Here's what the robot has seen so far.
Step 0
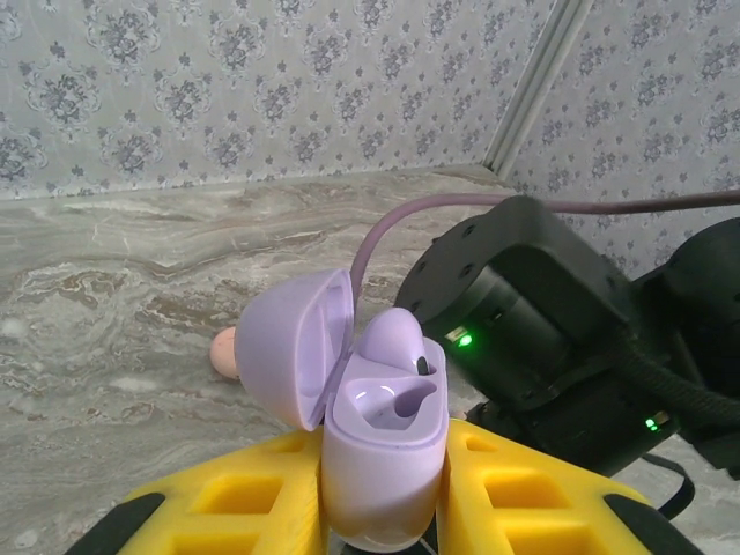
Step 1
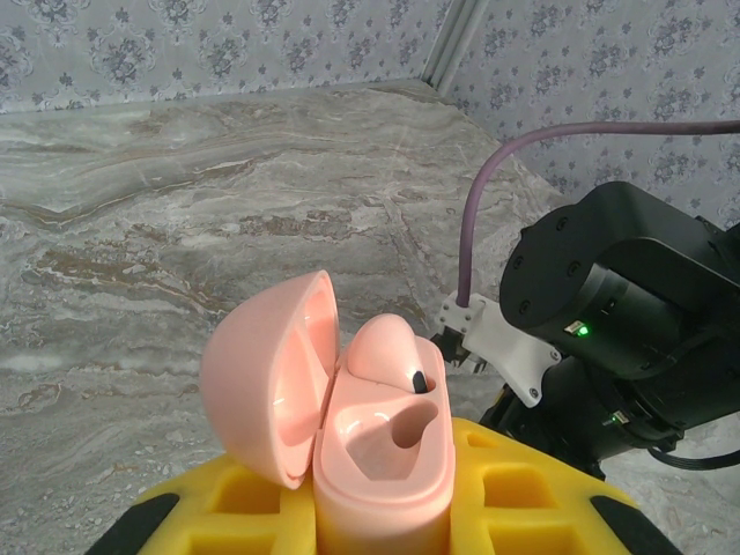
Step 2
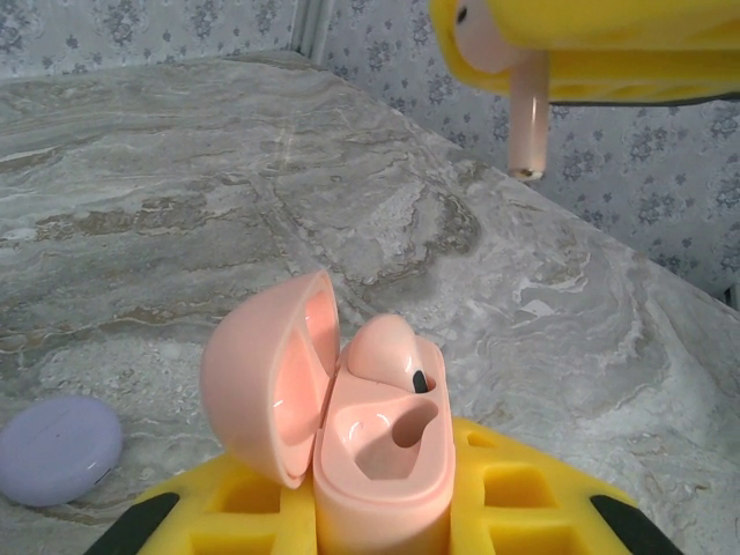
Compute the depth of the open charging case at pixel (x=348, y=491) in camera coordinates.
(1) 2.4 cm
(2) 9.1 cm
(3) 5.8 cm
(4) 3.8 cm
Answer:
3
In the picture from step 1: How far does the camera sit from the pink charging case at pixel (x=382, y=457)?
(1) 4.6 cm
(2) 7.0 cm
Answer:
2
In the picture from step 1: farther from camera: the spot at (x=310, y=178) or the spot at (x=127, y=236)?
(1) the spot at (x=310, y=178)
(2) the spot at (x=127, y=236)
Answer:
1
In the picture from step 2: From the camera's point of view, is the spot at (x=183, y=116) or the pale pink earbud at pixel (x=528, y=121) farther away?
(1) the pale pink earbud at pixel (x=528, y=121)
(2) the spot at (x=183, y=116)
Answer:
2
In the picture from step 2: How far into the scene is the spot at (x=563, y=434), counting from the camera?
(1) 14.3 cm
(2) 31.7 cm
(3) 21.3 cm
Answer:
2
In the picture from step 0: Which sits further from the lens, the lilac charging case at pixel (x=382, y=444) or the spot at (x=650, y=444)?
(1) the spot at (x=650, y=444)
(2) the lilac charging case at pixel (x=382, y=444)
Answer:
1
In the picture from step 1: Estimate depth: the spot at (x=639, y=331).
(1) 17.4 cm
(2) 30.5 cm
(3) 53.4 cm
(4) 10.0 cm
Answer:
1
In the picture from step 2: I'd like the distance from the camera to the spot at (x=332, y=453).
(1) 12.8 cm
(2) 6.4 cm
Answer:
2
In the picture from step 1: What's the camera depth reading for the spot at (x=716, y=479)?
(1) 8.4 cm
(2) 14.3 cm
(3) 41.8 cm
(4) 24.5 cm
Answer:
3
